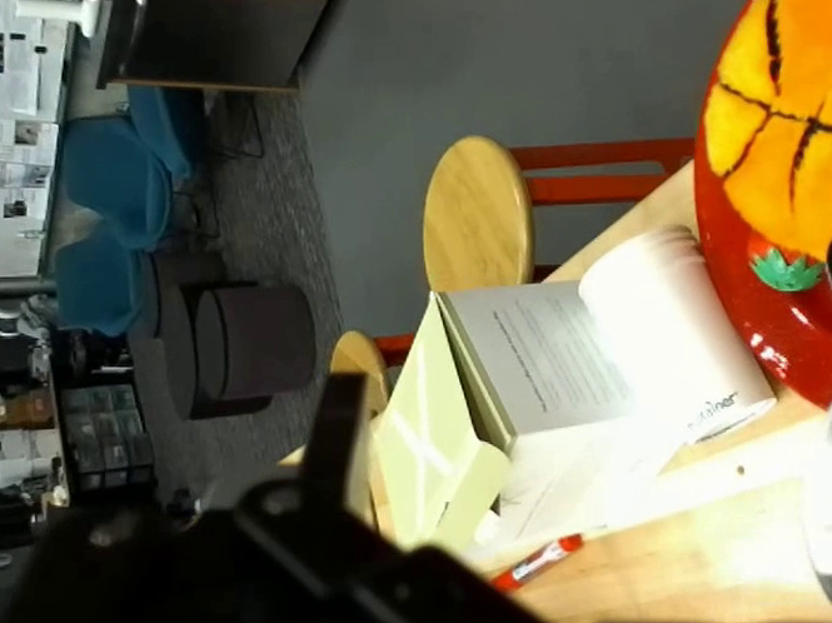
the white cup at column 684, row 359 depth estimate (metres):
0.523
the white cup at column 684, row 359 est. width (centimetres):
6.9
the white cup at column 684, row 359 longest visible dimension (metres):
0.123
